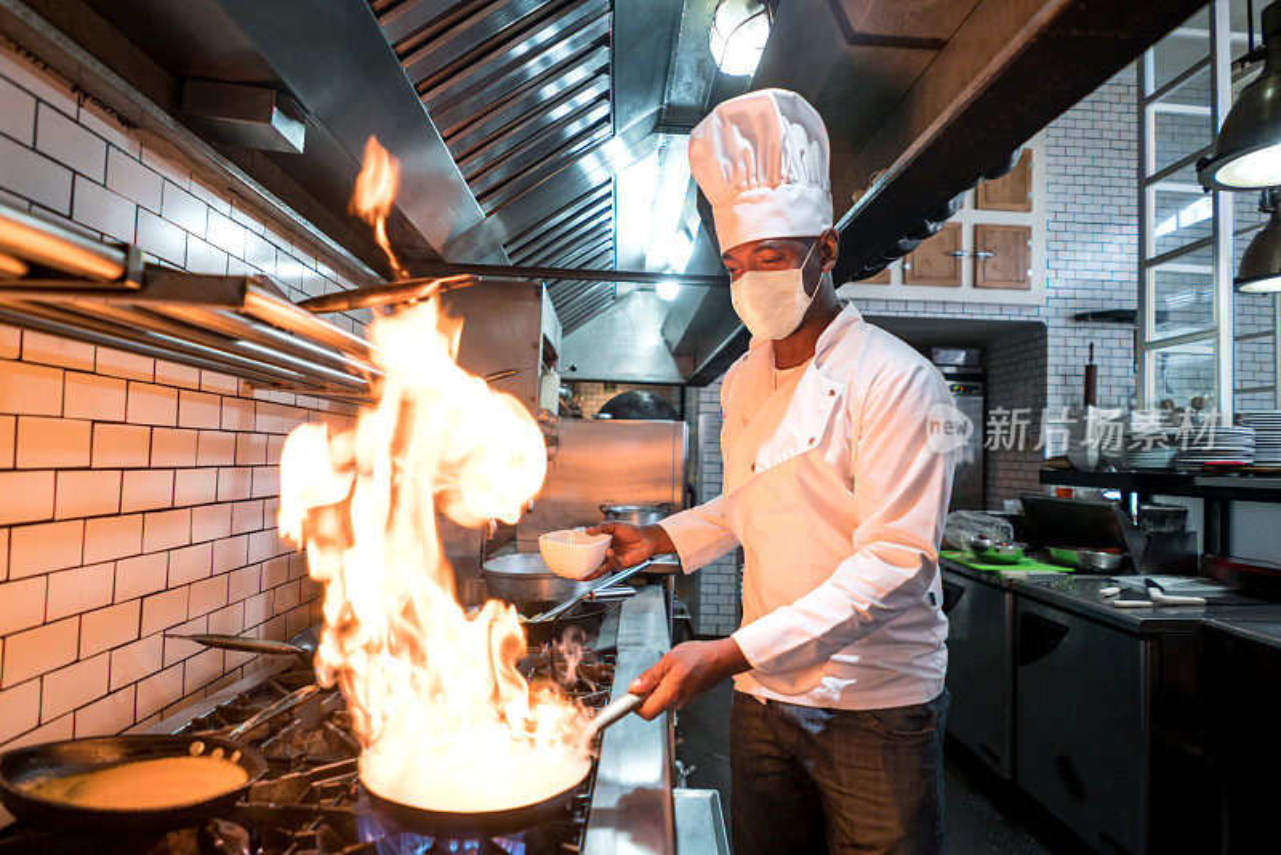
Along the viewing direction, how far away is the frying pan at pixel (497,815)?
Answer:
3.1ft
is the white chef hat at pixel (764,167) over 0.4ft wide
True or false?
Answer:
true
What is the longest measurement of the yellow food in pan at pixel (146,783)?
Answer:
0.8ft
